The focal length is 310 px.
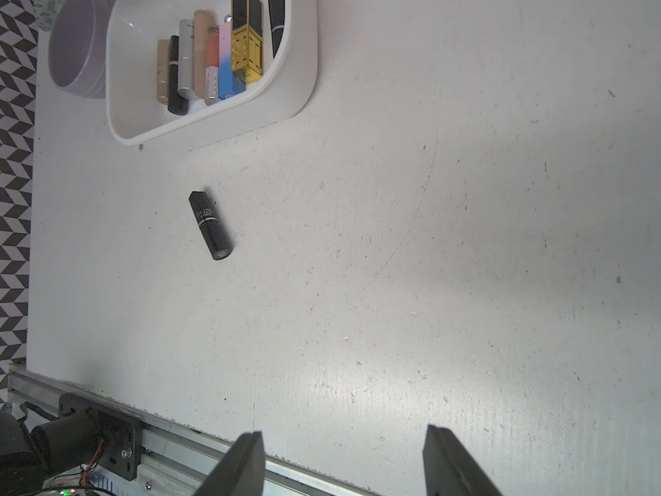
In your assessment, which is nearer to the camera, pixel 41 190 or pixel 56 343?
pixel 56 343

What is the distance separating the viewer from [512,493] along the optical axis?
20.5 centimetres

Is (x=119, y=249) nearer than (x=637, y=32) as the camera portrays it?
No

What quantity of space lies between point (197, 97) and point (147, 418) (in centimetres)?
35.9

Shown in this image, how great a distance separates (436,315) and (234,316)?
19.6 centimetres

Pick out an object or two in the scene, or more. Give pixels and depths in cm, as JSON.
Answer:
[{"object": "glossy black lipstick", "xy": [209, 226], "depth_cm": 31.5}]

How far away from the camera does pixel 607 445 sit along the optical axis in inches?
7.42

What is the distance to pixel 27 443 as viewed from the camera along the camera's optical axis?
1.066 feet

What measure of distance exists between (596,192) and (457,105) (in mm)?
105

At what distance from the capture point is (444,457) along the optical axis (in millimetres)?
74

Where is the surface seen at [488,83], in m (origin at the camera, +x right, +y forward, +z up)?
(0.113, 0.232, 0.109)

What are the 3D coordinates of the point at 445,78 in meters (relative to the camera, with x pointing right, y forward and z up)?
(0.087, 0.244, 0.119)

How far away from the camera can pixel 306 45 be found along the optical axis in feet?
0.843

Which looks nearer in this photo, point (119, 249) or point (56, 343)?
point (119, 249)

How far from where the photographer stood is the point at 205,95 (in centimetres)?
34.1

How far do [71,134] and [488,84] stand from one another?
57.8cm

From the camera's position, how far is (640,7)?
0.201 meters

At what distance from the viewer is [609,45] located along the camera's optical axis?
205 mm
